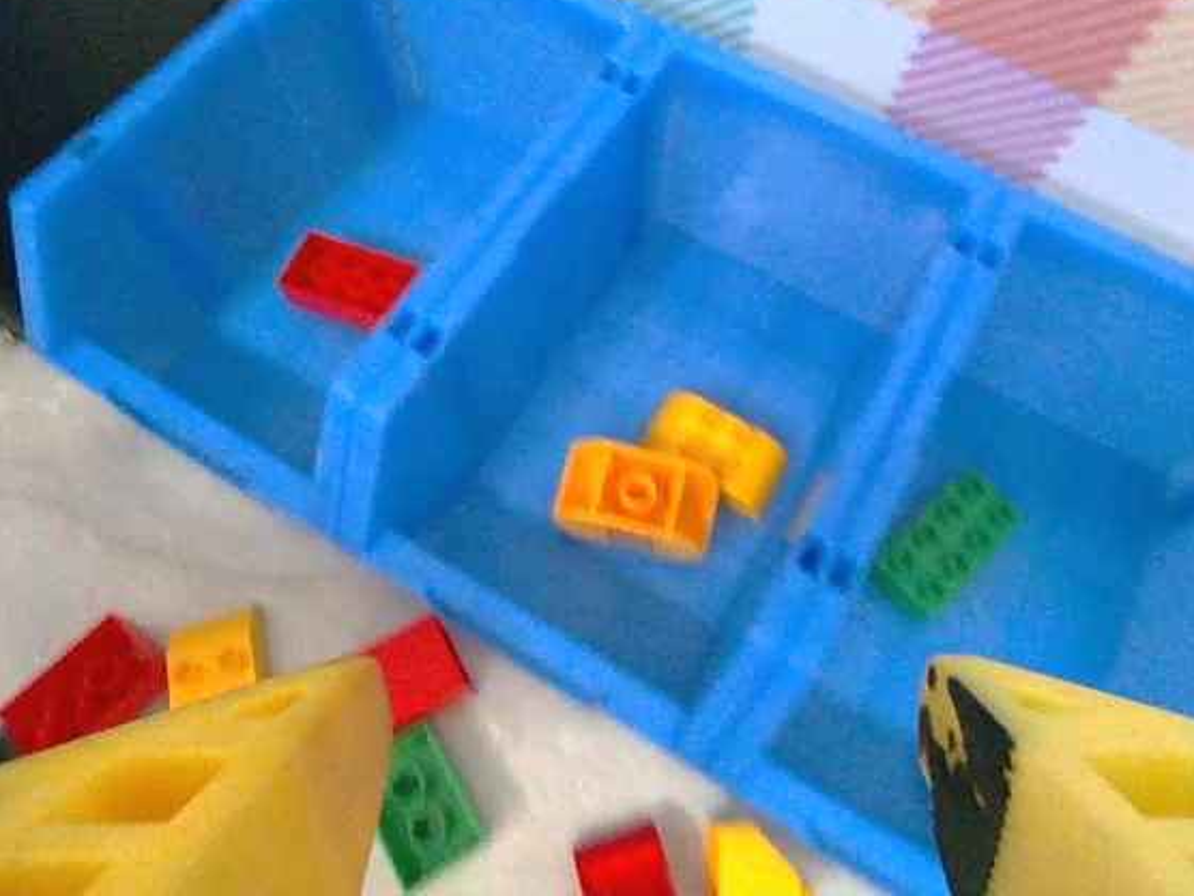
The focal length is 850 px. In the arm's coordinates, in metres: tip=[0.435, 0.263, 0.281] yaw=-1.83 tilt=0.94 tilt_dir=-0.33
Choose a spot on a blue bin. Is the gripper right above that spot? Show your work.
Blue bin: at (374, 448)
Spot straight below the gripper: (587, 787)
Offset right in the picture ~ -0.074 m
Offset up in the picture ~ 0.097 m
Picture right, in the arm's axes = (cos(yaw), sin(yaw)) = (cos(-1.83), sin(-1.83)) = (-0.256, -0.967)
Picture up, in the arm's axes = (-sin(yaw), cos(yaw)) = (0.967, -0.256)
Move = offset right * picture right + offset up * picture up = -0.074 * (-0.256, -0.967) + 0.097 * (0.967, -0.256) = (0.113, 0.047) m
New position = tip + move = (0.435, 0.263) + (0.113, 0.047) = (0.548, 0.310) m
Distance to move = sqrt(0.113**2 + 0.047**2) = 0.122 m
Lined up (within 0.02 m)? 0.122 >= 0.02, so no
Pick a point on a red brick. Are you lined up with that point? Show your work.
Red brick: at (353, 280)
Spot straight below the gripper: (587, 787)
Offset right in the picture ~ -0.114 m
Offset up in the picture ~ 0.209 m
Picture right, in the arm's axes = (cos(yaw), sin(yaw)) = (cos(-1.83), sin(-1.83)) = (-0.256, -0.967)
Picture up, in the arm's axes = (-sin(yaw), cos(yaw)) = (0.967, -0.256)
Move = offset right * picture right + offset up * picture up = -0.114 * (-0.256, -0.967) + 0.209 * (0.967, -0.256) = (0.231, 0.057) m
New position = tip + move = (0.435, 0.263) + (0.231, 0.057) = (0.666, 0.320) m
Distance to move = sqrt(0.231**2 + 0.057**2) = 0.238 m
Lined up (within 0.02 m)? 0.238 >= 0.02, so no
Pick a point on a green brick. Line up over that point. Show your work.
Green brick: at (945, 542)
Spot straight below the gripper: (587, 787)
Offset right in the picture ~ 0.148 m
Offset up in the picture ~ 0.093 m
Picture right, in the arm's axes = (cos(yaw), sin(yaw)) = (cos(-1.83), sin(-1.83)) = (-0.256, -0.967)
Picture up, in the arm's axes = (-sin(yaw), cos(yaw)) = (0.967, -0.256)
Move = offset right * picture right + offset up * picture up = 0.148 * (-0.256, -0.967) + 0.093 * (0.967, -0.256) = (0.052, -0.167) m
New position = tip + move = (0.435, 0.263) + (0.052, -0.167) = (0.487, 0.096) m
Distance to move = sqrt(0.052**2 + (-0.167)**2) = 0.175 m
Lined up before moving (within 0.02 m)? 0.175 >= 0.02, so no
